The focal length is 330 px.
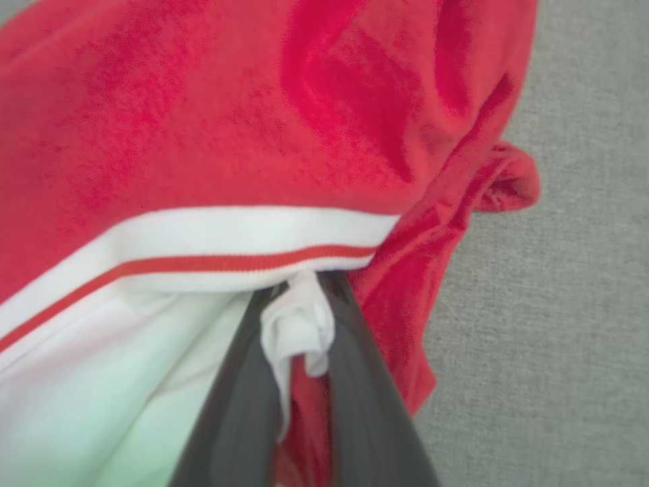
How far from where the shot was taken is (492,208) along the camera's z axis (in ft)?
0.41

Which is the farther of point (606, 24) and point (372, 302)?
point (606, 24)

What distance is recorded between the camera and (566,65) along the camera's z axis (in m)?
0.14

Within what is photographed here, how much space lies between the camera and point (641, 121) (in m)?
0.13

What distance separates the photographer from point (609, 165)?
0.13 metres

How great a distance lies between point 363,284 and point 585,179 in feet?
0.31

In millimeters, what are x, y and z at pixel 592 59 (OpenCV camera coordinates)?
(109, -74, 137)

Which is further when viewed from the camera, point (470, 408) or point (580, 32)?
point (580, 32)

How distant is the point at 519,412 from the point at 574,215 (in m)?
0.07

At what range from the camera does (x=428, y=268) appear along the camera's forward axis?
11.3 centimetres

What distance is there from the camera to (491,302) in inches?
4.77

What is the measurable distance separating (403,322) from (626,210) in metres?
0.10

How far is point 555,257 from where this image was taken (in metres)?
0.12

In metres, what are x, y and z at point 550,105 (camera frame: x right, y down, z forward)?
(0.087, -0.053, 0.133)

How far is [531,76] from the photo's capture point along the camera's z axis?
0.13m

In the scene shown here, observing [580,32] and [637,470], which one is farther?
[580,32]

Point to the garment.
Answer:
(163, 134)
